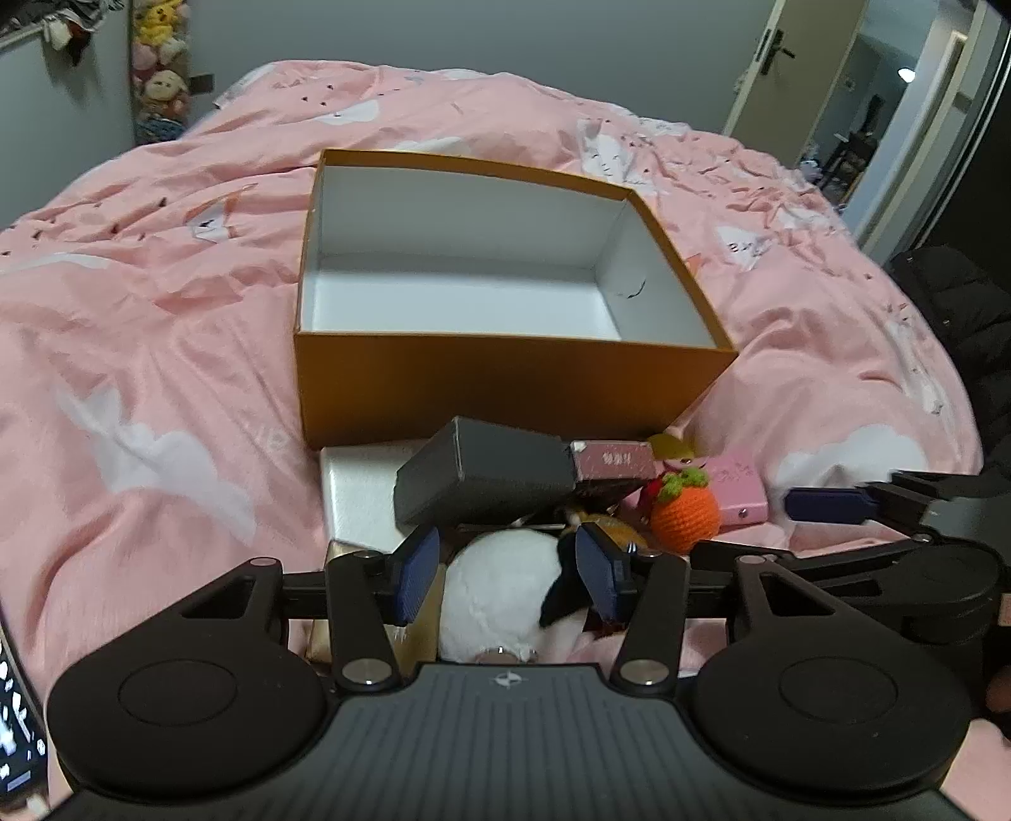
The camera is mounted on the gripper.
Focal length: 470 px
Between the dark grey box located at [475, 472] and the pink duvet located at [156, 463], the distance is 18.1cm.
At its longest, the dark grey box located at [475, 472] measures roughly 9.8cm.
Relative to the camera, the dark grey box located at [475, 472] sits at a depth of 21.6cm.
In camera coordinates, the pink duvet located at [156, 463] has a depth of 20.9cm.
